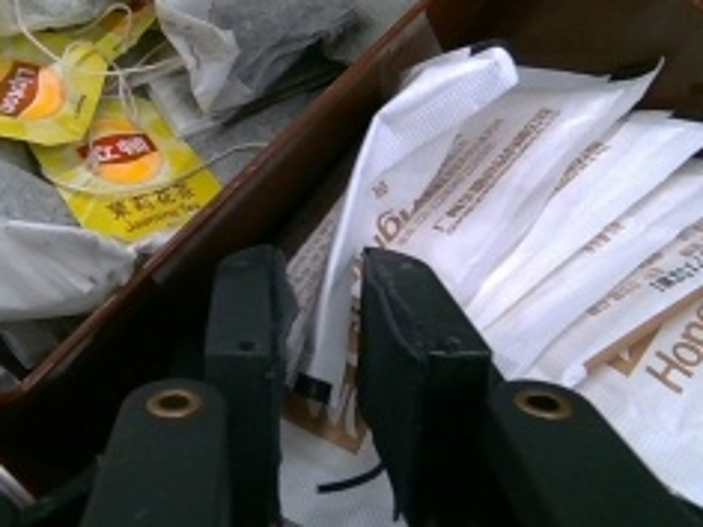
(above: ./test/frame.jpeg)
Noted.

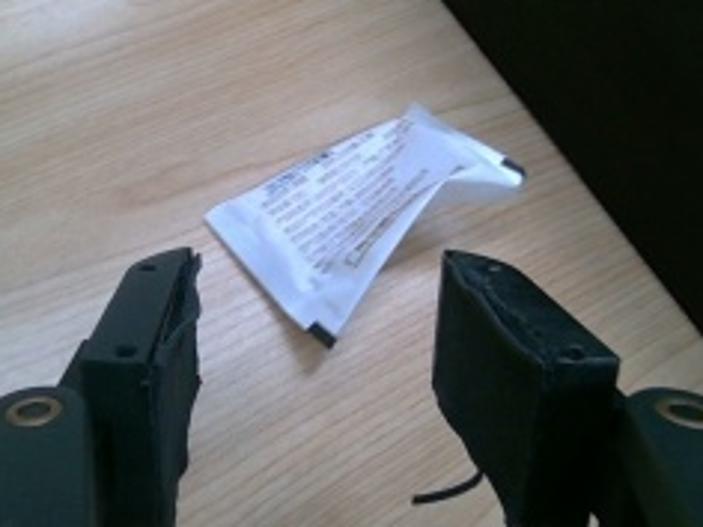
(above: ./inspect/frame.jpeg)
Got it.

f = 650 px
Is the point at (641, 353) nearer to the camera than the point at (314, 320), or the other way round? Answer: the point at (314, 320)
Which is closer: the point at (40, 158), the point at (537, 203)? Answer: the point at (40, 158)
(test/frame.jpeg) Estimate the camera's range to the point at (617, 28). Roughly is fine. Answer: roughly 13 centimeters
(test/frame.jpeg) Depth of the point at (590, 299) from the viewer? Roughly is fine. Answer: roughly 10 centimeters
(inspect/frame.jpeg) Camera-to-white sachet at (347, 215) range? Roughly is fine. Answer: roughly 16 centimeters
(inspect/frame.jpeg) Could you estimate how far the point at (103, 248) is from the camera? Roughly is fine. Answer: roughly 14 centimeters
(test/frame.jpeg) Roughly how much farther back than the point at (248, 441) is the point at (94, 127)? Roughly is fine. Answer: roughly 4 centimeters
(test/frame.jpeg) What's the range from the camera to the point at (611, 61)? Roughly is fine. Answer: roughly 13 centimeters
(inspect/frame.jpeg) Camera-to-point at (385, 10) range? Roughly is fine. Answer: roughly 19 centimeters
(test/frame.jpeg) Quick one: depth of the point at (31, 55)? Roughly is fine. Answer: roughly 10 centimeters
